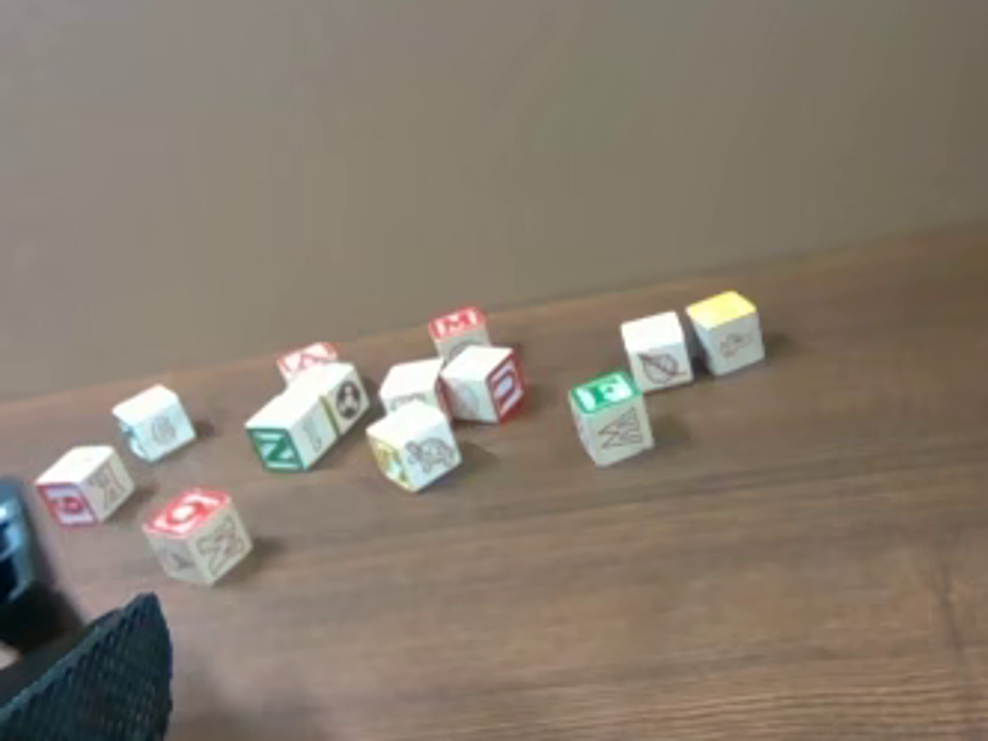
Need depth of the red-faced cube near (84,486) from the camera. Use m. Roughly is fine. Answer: 0.50 m
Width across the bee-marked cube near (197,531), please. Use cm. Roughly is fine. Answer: 4 cm
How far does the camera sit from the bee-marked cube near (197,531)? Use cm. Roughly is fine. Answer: 43 cm
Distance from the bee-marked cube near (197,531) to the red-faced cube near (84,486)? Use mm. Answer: 116 mm
